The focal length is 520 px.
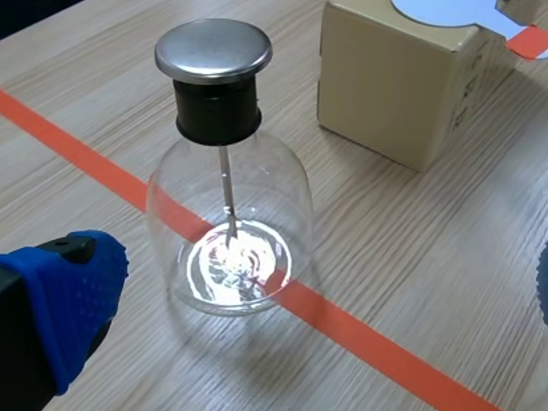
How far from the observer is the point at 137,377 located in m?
0.284

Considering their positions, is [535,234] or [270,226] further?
[535,234]

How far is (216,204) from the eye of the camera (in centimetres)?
25.8

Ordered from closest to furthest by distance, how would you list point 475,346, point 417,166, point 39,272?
point 39,272
point 475,346
point 417,166

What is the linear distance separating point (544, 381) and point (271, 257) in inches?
6.41

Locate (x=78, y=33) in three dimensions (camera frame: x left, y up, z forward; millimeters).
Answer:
(195, 172, 537)

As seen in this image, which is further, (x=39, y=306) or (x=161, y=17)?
(x=161, y=17)

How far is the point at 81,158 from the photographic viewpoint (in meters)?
0.407

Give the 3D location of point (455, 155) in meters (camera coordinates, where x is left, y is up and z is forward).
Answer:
(-0.139, 0.038, 0.395)

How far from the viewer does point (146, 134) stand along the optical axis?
42.3 centimetres

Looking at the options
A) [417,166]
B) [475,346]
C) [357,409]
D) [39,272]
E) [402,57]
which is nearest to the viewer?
[39,272]

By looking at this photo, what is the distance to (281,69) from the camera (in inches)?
18.88

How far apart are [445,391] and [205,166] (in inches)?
6.77

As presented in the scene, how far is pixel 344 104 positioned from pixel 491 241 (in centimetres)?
14.4

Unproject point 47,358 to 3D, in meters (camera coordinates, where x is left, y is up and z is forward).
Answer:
(0.040, -0.027, 0.091)

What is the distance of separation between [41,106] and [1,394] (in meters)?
0.421

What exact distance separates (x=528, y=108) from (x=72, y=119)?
38.0 cm

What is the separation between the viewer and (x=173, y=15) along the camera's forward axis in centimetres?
55.6

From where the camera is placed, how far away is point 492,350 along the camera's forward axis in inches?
11.23

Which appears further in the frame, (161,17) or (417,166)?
(161,17)

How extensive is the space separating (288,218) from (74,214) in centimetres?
17.3

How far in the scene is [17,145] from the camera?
421 millimetres

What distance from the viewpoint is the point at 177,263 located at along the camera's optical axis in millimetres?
282
